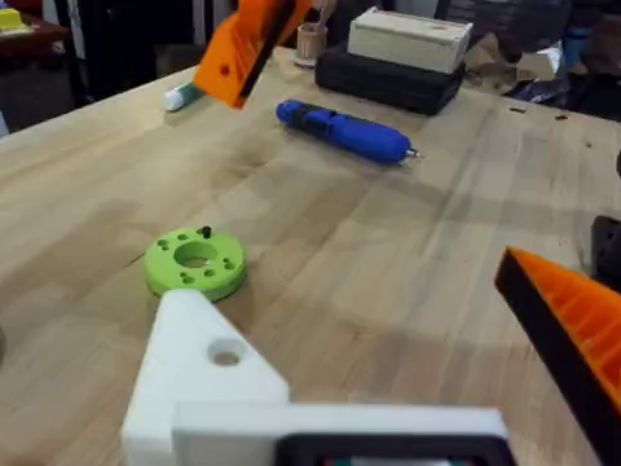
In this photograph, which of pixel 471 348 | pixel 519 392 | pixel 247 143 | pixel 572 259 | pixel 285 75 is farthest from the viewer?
pixel 285 75

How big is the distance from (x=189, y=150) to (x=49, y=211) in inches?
7.80

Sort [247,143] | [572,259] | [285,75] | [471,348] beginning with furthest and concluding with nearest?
[285,75], [247,143], [572,259], [471,348]

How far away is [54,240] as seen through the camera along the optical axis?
44.0 centimetres

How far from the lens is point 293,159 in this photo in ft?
2.044

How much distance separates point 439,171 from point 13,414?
53.6 cm

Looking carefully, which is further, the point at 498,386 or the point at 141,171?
the point at 141,171

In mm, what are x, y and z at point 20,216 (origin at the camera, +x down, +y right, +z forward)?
(-17, -296, 464)

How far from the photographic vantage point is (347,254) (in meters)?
0.468

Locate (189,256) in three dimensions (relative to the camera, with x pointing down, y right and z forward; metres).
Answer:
(0.022, -0.111, 0.426)

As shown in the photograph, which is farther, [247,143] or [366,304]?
[247,143]

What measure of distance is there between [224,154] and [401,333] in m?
0.346

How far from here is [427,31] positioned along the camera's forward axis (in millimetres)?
803

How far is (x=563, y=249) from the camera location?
0.516 metres

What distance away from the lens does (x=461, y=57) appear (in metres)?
0.858

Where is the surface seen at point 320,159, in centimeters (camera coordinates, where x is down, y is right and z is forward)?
(-9.8, 1.2, 63.1)

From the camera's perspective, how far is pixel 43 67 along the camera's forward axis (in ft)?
10.951

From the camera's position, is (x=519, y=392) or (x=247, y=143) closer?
(x=519, y=392)

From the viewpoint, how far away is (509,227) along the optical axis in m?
0.541

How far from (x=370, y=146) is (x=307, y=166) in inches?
3.42

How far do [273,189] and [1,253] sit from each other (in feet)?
0.935

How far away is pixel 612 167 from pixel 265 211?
0.519m

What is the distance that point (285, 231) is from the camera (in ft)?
1.607
